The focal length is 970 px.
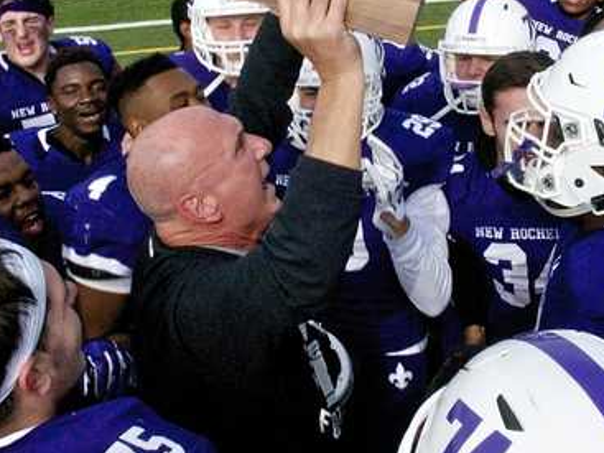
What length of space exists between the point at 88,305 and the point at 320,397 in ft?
4.38

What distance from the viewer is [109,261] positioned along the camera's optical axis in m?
3.65

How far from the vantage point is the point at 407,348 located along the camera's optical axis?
381 cm

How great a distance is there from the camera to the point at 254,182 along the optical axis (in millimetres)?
2625

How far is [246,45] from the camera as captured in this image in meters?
4.56

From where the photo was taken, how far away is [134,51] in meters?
13.5

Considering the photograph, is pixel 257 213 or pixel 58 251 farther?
pixel 58 251

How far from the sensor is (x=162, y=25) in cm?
1476

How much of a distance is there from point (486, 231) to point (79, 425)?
86.5 inches

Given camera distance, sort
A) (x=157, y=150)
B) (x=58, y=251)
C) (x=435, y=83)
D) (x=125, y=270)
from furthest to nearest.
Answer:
1. (x=435, y=83)
2. (x=58, y=251)
3. (x=125, y=270)
4. (x=157, y=150)

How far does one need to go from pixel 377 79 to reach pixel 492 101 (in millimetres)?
568

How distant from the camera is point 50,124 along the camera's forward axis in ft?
21.1

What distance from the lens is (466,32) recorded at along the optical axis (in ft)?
17.4

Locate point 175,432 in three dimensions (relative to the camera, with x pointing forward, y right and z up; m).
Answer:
(2.14, -0.27, -0.44)

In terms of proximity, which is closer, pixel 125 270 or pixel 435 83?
pixel 125 270

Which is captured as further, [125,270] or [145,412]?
[125,270]

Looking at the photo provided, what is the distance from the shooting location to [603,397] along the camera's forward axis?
1.77 metres

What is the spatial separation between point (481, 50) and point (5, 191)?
8.52 ft

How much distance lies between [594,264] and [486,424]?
3.96 feet

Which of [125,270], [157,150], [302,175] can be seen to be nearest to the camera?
[302,175]

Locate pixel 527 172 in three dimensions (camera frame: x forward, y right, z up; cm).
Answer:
(314, 74, 18)

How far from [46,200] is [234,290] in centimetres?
256

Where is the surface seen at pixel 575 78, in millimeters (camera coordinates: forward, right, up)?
(2990, 858, 465)
